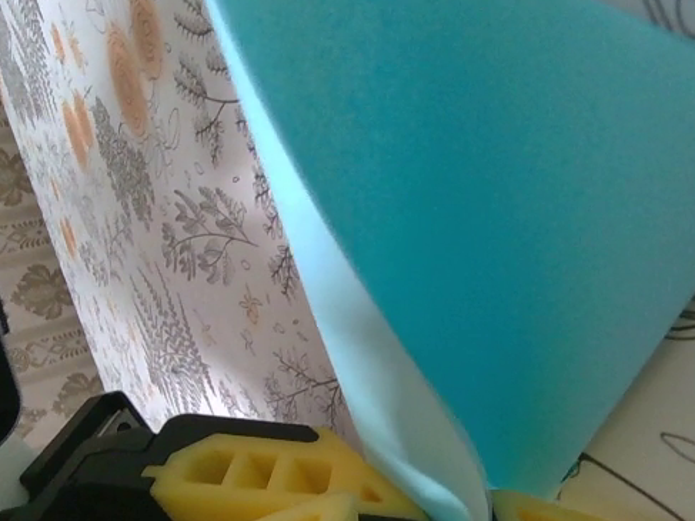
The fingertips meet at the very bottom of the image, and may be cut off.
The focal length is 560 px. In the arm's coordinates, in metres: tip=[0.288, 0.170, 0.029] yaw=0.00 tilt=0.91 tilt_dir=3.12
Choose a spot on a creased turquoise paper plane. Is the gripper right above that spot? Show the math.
Creased turquoise paper plane: pixel (527, 167)
Where the gripper would land: (437, 505)
Error right in the picture: about 0.009 m
Error up in the picture: about 0.057 m
Picture right, in the arm's axes = (cos(yaw), sin(yaw)) = (cos(0.00), sin(0.00)) = (1.000, 0.000)
Picture up, in the arm's axes = (-sin(yaw), cos(yaw)) = (0.000, 1.000)
Move = error right * picture right + error up * picture up = 0.009 * (1.000, 0.000) + 0.057 * (0.000, 1.000) = (0.009, 0.057) m
Goal = tip + move = (0.288, 0.170) + (0.009, 0.057) = (0.297, 0.227) m
Distance to move = sqrt(0.009^2 + 0.057^2) = 0.058 m
Lined up (within 0.02 m)? 0.058 >= 0.02, so no
